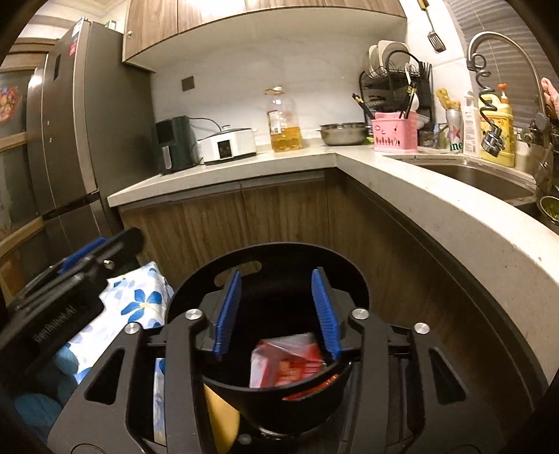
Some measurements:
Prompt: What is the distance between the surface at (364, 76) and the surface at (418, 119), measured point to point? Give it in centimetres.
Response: 51.1 centimetres or so.

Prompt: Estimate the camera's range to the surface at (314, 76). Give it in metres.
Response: About 1.035 metres from the camera.

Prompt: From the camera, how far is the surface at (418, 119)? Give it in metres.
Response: About 0.690 metres from the camera.

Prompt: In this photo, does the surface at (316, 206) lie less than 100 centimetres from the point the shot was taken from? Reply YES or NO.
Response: YES

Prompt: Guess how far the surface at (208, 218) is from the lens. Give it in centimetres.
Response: Roughly 79.2 centimetres from the viewpoint.

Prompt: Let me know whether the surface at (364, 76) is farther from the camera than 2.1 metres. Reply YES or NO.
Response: NO

